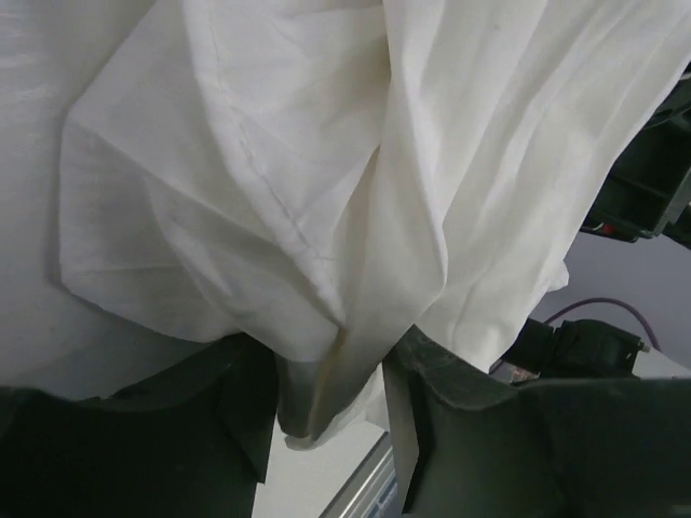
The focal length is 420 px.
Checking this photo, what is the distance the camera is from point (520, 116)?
133 millimetres

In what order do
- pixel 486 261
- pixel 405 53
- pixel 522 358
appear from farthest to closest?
pixel 522 358
pixel 486 261
pixel 405 53

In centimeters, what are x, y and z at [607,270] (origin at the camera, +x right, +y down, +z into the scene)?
(44.0, 1.9, 69.8)

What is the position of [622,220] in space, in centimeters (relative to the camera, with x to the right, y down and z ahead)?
(15.6, -2.1, 23.4)

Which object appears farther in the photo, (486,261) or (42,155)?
(486,261)

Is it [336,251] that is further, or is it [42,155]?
[336,251]

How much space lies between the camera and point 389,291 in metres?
0.112

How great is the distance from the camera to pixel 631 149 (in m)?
0.229

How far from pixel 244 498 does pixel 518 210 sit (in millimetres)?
125

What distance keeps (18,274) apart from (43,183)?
0.063 feet

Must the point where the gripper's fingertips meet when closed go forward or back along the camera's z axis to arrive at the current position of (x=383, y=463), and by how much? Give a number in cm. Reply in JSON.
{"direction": "forward", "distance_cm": 19.7}

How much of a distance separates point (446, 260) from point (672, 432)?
0.267 feet

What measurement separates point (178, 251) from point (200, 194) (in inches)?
0.55

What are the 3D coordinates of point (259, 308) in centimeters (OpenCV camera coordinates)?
(-2.0, 1.2, 10.4)

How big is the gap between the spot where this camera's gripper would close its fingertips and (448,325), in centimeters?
4.7

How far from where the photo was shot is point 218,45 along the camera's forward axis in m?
0.081

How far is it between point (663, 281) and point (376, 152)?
29.24 inches

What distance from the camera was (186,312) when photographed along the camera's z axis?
0.108 metres

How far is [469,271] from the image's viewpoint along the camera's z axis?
0.492 ft

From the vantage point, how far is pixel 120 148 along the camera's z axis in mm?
83

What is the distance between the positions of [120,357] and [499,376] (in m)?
0.476

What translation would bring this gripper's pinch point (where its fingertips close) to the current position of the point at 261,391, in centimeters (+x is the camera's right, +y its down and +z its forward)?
(-1.5, 1.7, -4.3)

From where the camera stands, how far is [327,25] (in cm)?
9.5

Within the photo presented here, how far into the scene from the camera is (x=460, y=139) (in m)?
0.119

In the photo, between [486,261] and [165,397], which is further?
[486,261]

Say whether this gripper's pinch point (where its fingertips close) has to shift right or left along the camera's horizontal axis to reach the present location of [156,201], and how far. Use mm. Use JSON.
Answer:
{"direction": "left", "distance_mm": 33}

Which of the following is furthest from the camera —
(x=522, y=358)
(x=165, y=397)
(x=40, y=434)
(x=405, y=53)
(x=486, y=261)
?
(x=522, y=358)
